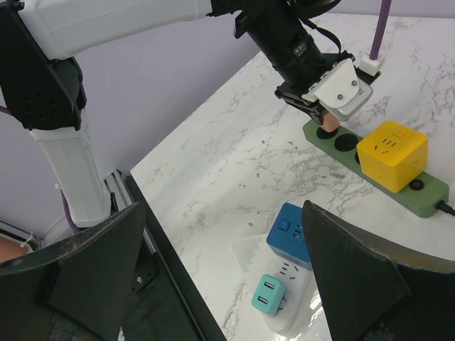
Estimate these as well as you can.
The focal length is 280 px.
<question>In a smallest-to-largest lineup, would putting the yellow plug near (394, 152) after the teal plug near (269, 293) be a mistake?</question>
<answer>No.</answer>
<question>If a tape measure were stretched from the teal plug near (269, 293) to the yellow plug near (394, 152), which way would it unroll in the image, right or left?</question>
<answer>Right.</answer>
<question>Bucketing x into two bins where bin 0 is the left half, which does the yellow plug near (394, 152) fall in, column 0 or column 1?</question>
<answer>Column 1.</answer>
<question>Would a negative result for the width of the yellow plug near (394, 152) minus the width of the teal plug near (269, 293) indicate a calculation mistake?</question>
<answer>Yes.</answer>
